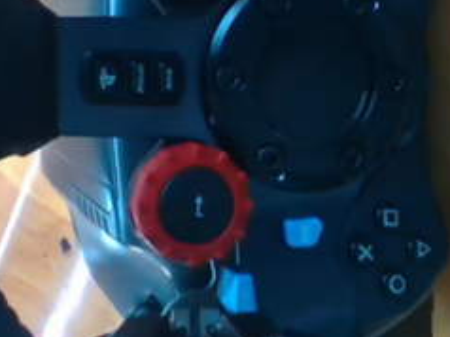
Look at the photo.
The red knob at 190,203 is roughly 3.7 cm across.
